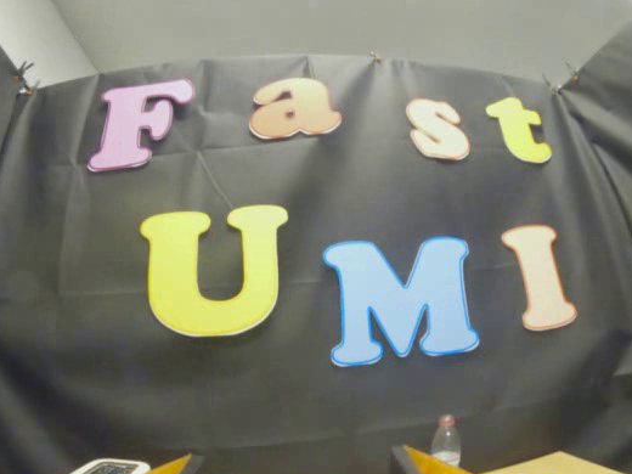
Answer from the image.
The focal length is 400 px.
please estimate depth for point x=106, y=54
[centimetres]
Around 218.7 centimetres

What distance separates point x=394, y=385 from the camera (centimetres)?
Around 82.1 centimetres

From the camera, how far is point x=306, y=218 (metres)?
Around 0.952 metres

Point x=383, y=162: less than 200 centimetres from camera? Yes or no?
Yes

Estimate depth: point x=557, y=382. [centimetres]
Around 82.7 centimetres

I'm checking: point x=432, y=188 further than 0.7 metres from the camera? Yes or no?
Yes

